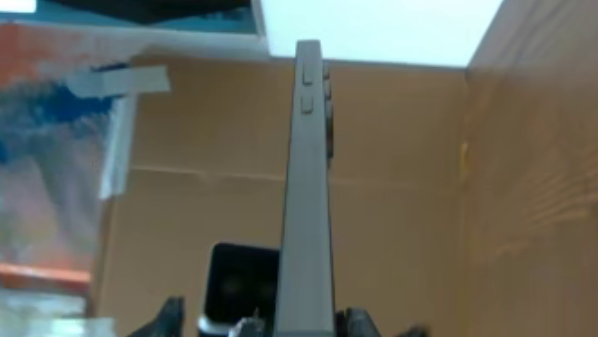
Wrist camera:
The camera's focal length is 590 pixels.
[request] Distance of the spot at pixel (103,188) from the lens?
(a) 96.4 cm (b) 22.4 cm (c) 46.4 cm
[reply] (a)
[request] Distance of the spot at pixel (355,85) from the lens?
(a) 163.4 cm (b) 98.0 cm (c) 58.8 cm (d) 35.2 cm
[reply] (b)
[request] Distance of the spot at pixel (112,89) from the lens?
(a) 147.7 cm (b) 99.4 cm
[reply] (b)
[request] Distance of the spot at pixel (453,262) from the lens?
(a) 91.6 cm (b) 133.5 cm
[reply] (a)
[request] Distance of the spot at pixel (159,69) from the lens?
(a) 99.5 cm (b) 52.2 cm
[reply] (a)
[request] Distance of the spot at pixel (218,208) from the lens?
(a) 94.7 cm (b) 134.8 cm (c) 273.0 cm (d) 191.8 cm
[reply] (a)
